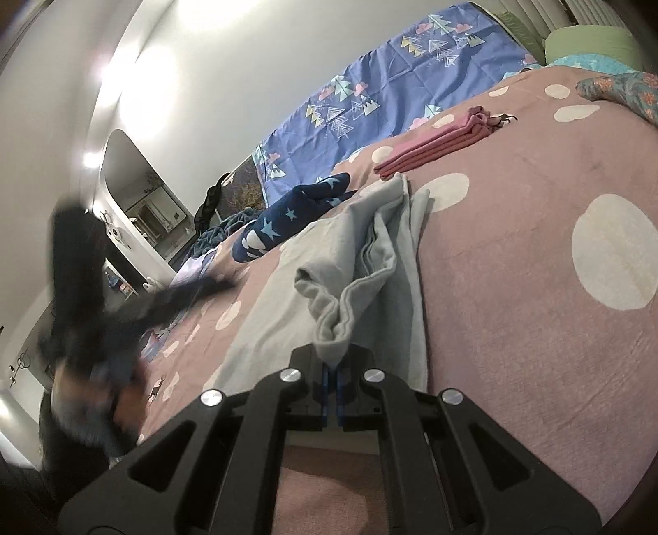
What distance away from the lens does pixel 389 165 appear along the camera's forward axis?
0.372m

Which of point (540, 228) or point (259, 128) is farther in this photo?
point (259, 128)

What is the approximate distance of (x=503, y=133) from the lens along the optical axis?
0.743 feet

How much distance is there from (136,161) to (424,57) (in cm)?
404.5

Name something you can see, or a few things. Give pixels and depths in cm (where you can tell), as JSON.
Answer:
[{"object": "navy star-print garment", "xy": [288, 213], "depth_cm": 51.4}, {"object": "grey garment", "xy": [349, 263]}]

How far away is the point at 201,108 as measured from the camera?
137.2cm

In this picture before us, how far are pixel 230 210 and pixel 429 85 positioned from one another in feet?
4.397

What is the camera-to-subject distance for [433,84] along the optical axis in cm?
78.7

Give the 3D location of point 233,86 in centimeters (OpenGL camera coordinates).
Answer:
(-61.3, 110.2, -123.5)

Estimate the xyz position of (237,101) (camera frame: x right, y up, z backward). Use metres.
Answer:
(-0.588, 1.008, -1.296)

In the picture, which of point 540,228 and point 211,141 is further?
point 211,141

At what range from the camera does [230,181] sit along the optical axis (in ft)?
4.810

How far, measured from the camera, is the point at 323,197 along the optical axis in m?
0.533

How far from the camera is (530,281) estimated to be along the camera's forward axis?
106 mm

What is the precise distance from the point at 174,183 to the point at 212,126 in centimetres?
73.7

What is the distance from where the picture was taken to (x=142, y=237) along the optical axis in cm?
267.8

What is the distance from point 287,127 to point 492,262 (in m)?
1.300

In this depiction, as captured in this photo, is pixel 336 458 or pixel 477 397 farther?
pixel 336 458
